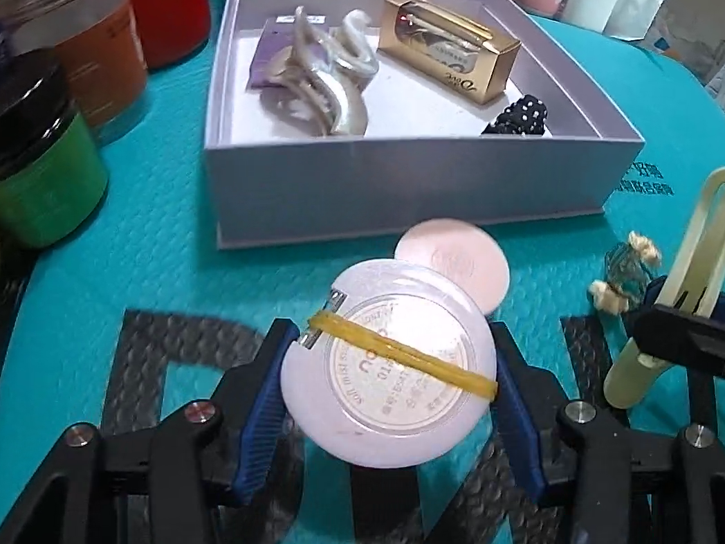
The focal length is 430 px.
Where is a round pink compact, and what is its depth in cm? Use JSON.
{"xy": [454, 248], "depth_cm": 17.8}
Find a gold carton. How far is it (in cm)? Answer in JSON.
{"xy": [454, 49], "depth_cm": 27.5}
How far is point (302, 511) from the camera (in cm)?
11.9
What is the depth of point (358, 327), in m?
0.101
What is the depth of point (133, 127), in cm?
22.7
